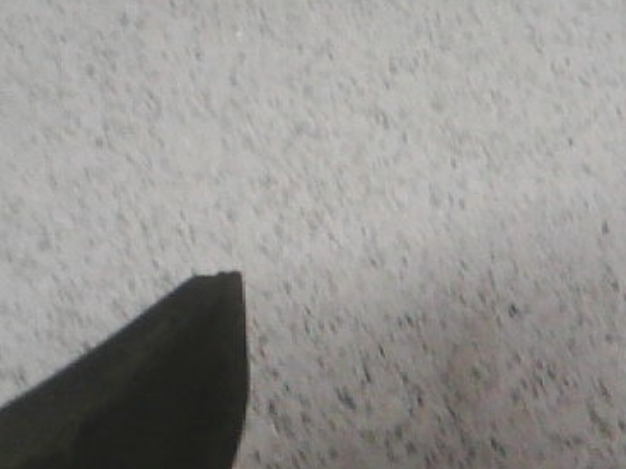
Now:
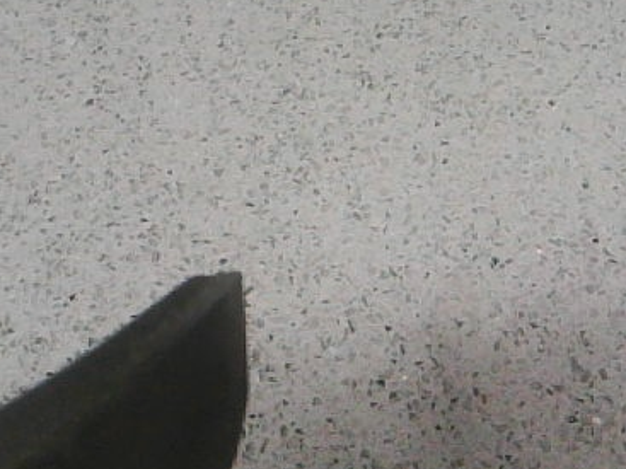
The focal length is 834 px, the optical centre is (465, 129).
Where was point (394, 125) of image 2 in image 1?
[409, 163]
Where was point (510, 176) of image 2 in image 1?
[529, 222]
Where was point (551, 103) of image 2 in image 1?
[570, 142]
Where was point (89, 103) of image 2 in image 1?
[99, 144]
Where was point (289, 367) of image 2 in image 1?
[305, 425]
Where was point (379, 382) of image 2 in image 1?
[397, 441]
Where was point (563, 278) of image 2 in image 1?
[584, 331]
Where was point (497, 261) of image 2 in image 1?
[516, 313]
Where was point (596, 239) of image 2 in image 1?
[617, 289]
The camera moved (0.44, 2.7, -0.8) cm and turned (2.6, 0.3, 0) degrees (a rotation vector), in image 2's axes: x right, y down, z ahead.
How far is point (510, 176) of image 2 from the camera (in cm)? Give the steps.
Match in image 1: (529, 222)
Lens distortion: small
Corrected for the turn = (529, 222) rotated by (-2.6, -0.3, 0) degrees = (525, 260)
Disparity in y = 260 - 176 = 84 px
Pixels from centre = 260 - 129 = 131 px
Depth = (focal length * move down - pixels from centre * move ahead) / disparity = (834 * 2.7 - 131 * (-0.8)) / 84 = (2251.8 - (-104.8)) / 84 = 2356.6 / 84 = 28.1 cm
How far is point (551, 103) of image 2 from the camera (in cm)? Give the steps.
Match in image 1: (570, 142)
Lens distortion: small
Corrected for the turn = (570, 142) rotated by (-2.6, -0.3, 0) degrees = (566, 180)
Disparity in y = 180 - 103 = 77 px
Pixels from centre = 180 - 129 = 51 px
Depth = (focal length * move down - pixels from centre * move ahead) / disparity = (834 * 2.7 - 51 * (-0.8)) / 77 = (2251.8 - (-40.8)) / 77 = 2292.6 / 77 = 29.8 cm
